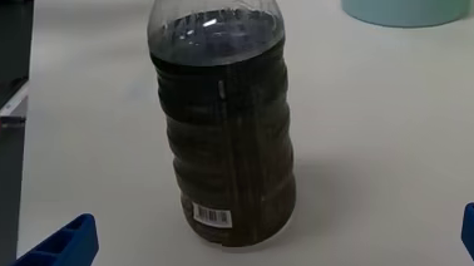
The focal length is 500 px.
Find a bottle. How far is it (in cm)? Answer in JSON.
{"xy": [216, 48], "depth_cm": 22.2}
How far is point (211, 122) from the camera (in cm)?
23.7
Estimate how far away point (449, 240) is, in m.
0.277
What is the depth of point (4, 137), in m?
1.772
